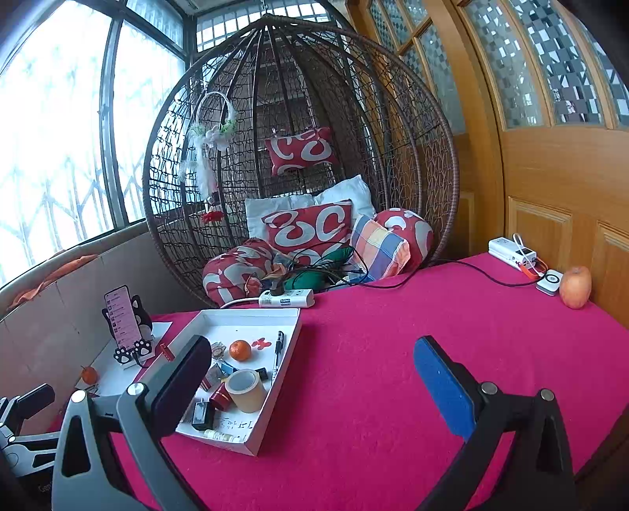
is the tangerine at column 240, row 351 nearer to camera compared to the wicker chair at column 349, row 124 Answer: yes
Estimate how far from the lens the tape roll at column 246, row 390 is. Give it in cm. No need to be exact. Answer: Its depth is about 29 centimeters.
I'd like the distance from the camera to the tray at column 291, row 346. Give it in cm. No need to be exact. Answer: Depth: 40 centimeters.
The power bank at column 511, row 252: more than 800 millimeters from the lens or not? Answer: no
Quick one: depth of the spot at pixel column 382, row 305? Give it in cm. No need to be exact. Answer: 50 centimeters or so.
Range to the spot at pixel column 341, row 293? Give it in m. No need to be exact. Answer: It's roughly 0.59 meters from the lens.
